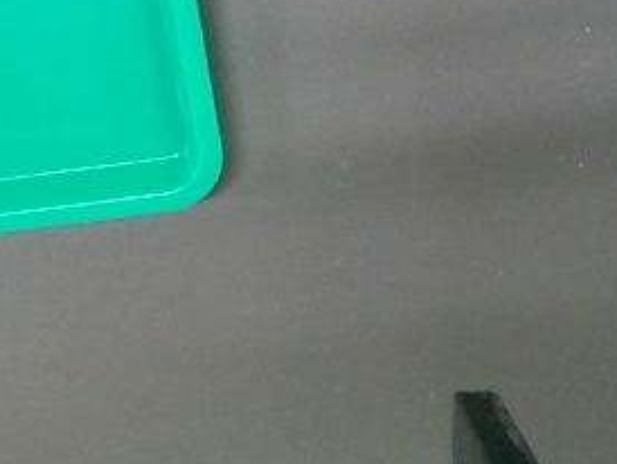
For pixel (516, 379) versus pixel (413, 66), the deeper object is pixel (516, 379).
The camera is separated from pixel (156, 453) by 65.2 centimetres.
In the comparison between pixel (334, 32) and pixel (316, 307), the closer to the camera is pixel (334, 32).
